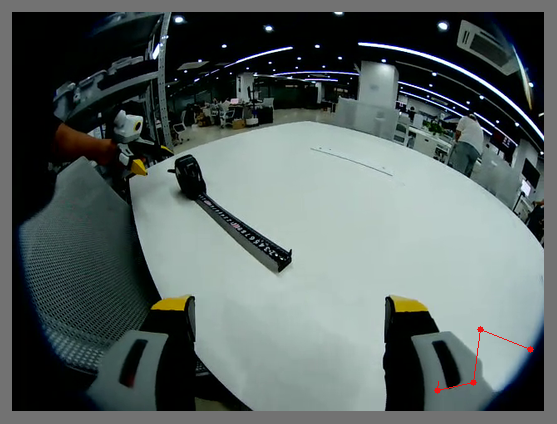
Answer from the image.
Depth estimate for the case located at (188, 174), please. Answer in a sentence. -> The camera is 12.6 inches from the case located at (188, 174).
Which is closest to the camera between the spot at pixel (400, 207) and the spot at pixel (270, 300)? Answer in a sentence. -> It looks like the spot at pixel (270, 300) is nearer.
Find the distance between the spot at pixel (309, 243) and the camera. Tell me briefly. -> Around 10.0 inches.
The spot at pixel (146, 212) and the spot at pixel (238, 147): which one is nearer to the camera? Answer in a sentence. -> That's the spot at pixel (146, 212).
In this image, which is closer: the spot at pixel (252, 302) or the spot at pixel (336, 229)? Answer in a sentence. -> The spot at pixel (252, 302) sits closer.
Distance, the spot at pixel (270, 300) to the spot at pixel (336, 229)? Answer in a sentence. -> I'd say 6.1 inches.
